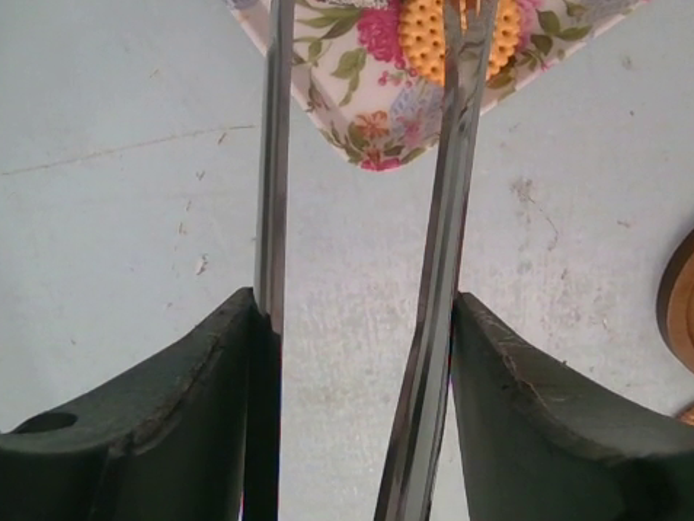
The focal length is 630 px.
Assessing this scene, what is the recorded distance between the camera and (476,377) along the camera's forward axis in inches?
4.36

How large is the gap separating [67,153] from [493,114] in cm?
18.4

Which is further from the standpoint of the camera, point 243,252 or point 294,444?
point 294,444

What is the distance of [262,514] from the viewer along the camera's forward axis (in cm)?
11.8

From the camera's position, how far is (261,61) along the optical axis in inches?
10.05

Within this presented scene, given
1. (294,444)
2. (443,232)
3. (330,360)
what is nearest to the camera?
(443,232)

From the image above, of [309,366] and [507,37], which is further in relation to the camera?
[309,366]

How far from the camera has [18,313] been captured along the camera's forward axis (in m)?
0.297

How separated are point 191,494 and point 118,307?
0.755 feet

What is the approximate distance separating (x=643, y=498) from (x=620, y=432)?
0.020 meters

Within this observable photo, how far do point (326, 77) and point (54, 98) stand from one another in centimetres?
11.2

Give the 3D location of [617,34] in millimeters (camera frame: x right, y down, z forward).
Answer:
(117, -98, 260)

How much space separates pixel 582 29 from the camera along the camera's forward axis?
9.67 inches

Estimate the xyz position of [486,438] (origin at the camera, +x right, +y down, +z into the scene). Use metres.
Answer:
(0.023, 0.029, 0.102)

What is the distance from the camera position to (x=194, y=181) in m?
0.275

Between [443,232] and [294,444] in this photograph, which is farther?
[294,444]

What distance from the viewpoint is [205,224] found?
28.5cm

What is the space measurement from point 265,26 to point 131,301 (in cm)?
14.3

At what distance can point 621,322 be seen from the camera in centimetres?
32.4

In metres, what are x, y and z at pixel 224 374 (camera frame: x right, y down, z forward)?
(-0.020, 0.019, 0.105)

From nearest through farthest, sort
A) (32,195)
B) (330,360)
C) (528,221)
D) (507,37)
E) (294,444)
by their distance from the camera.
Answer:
(507,37), (32,195), (528,221), (330,360), (294,444)

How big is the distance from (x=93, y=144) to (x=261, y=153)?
0.070 m

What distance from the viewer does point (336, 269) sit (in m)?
0.299
